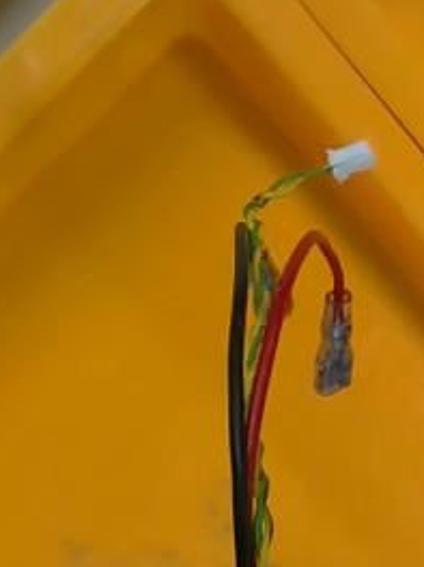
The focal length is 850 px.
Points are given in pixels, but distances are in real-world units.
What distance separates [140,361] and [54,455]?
4.7 centimetres

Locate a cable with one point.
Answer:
[257, 404]

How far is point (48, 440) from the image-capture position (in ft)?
1.00

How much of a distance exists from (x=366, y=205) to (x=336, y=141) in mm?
39

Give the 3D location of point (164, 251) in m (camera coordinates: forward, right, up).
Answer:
(0.298, -0.016, 0.011)

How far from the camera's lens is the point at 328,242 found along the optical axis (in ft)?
0.95

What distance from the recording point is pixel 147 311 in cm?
30.0

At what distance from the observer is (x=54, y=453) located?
0.31 meters

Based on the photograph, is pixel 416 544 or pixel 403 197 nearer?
pixel 403 197

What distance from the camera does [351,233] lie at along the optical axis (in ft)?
0.97

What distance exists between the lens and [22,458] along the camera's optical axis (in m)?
0.31

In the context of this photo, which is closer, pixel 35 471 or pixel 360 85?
pixel 360 85

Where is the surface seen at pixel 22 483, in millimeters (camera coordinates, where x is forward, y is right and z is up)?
(307, -68, -72)

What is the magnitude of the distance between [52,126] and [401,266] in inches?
4.88

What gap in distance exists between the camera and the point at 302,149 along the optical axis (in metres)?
0.29

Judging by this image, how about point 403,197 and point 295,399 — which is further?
point 295,399

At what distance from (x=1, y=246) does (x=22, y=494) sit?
0.292ft

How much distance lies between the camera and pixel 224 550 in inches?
12.26
